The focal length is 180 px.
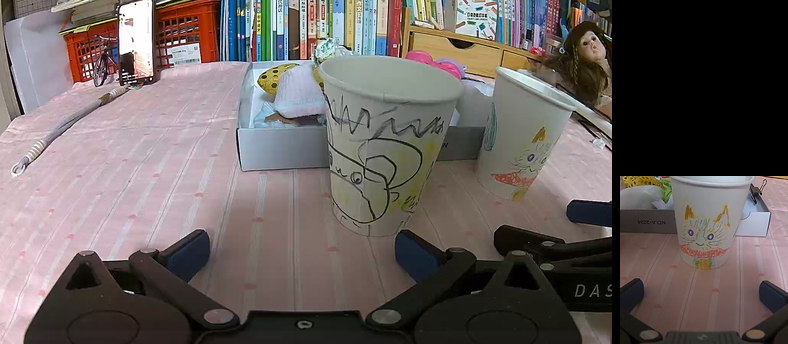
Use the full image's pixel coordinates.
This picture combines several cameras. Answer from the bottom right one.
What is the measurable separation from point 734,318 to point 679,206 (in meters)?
0.10

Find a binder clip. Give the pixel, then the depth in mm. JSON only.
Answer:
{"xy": [756, 190], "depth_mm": 266}

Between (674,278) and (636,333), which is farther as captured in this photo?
(674,278)

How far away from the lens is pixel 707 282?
165 millimetres

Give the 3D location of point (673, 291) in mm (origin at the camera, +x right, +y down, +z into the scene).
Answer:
(-26, 28, 155)

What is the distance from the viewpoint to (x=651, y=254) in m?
0.19

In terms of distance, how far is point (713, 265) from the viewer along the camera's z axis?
17.7 centimetres

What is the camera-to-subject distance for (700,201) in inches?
5.08

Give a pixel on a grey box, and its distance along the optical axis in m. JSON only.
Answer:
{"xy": [646, 222], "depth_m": 0.215}

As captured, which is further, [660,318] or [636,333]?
[660,318]

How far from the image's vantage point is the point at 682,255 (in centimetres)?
18.5

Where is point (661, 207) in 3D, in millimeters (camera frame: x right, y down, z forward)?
(-57, -70, 232)

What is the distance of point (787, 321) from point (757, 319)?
7.4 centimetres

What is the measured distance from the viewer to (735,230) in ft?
0.53

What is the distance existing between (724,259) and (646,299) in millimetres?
83

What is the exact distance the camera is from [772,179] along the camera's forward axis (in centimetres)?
45.9

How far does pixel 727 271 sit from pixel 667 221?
0.09 m

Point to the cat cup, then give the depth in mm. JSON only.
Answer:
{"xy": [707, 215], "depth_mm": 136}

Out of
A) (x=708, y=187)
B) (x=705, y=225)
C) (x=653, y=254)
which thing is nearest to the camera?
(x=708, y=187)

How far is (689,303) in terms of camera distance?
0.480 feet
